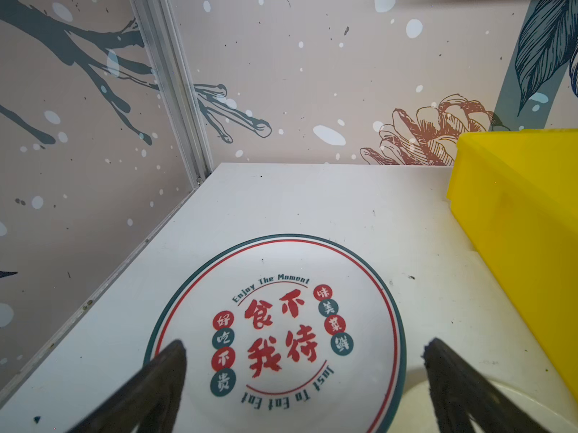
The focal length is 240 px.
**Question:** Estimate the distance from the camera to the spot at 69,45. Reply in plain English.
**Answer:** Approximately 29.5 cm.

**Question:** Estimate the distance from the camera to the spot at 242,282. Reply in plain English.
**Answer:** Approximately 26.6 cm.

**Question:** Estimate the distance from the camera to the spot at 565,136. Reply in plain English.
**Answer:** Approximately 26.6 cm.

